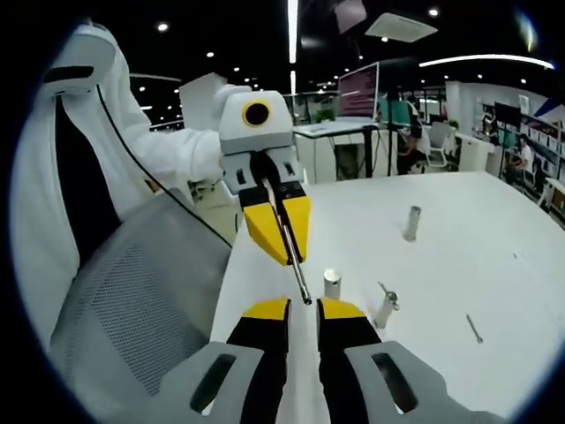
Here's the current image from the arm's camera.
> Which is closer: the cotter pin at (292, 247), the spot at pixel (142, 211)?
The cotter pin at (292, 247) is closest.
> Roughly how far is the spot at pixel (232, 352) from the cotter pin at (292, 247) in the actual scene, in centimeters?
Somewhere around 8.1 cm.
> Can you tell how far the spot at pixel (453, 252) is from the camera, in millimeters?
The camera is 250 mm from the spot at pixel (453, 252).
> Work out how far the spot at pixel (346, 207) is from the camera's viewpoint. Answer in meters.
It's 0.444 m away.
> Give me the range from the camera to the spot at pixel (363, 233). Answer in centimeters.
34.6 cm, roughly.
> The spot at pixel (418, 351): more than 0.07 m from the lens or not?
yes
